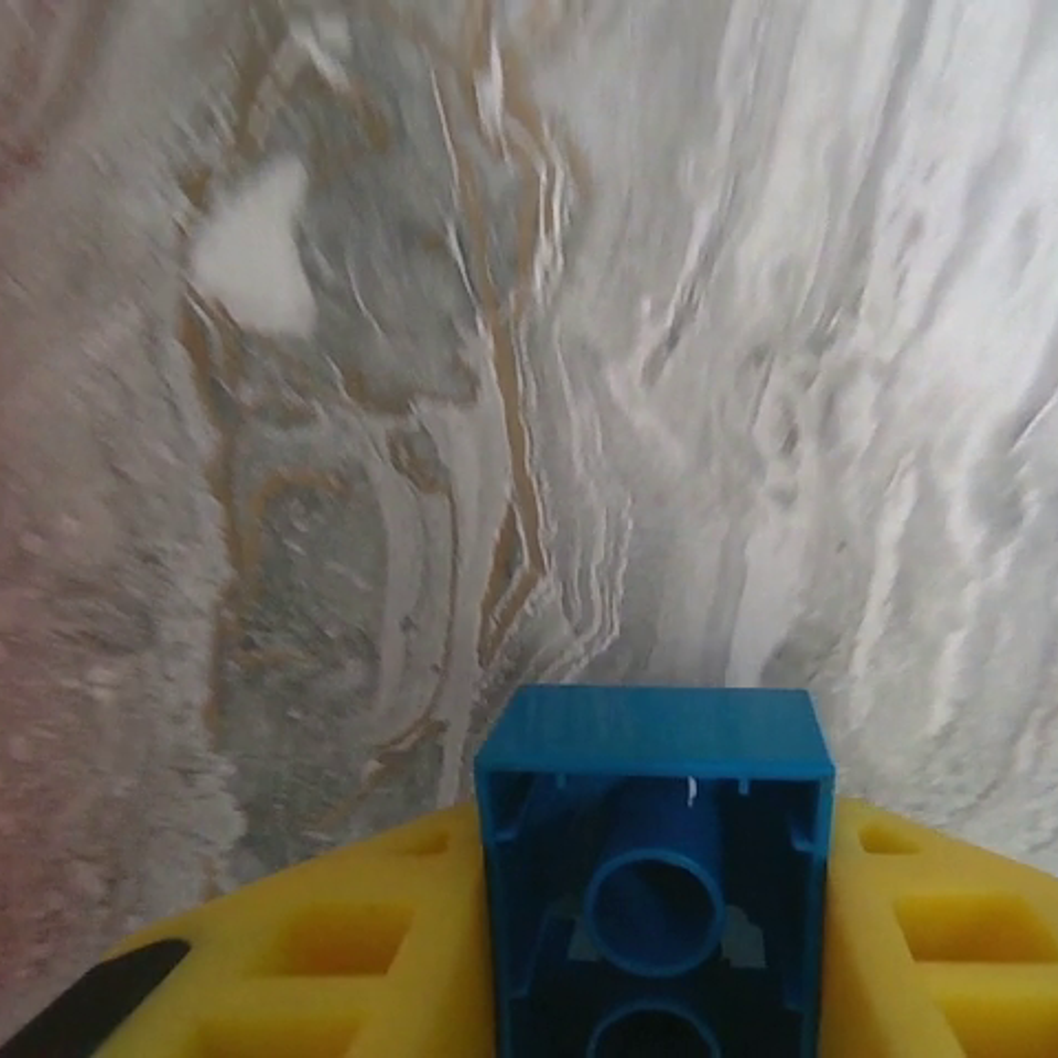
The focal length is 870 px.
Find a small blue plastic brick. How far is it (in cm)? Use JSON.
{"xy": [655, 821], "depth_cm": 8.0}
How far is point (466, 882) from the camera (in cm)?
7.3
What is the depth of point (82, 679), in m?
0.125
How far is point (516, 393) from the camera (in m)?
0.109
